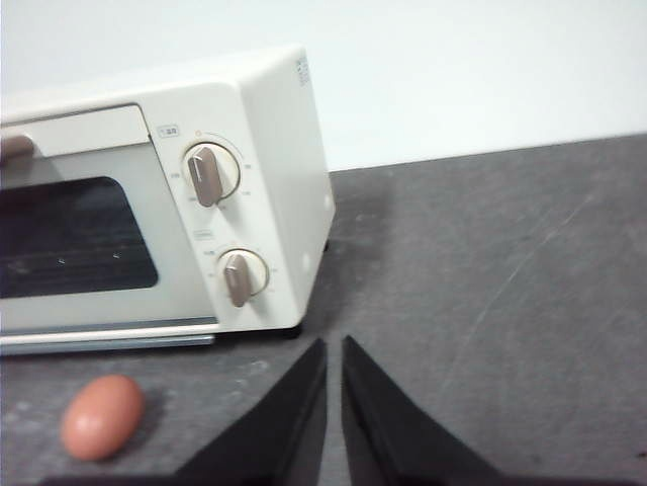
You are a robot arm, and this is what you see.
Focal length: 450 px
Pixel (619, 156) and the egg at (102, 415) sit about 0.640 m from each other.
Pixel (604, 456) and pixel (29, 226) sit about 0.392 m from each other.
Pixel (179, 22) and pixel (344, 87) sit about 0.254 m from each other.
